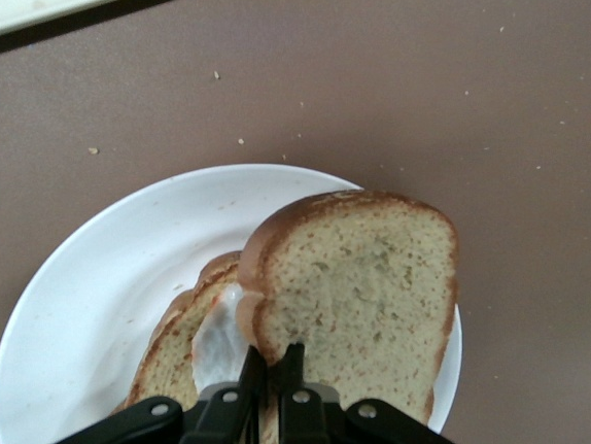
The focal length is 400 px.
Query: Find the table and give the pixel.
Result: (486,109)
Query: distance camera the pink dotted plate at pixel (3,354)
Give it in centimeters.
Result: Not in frame
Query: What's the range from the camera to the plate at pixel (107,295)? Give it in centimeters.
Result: 18
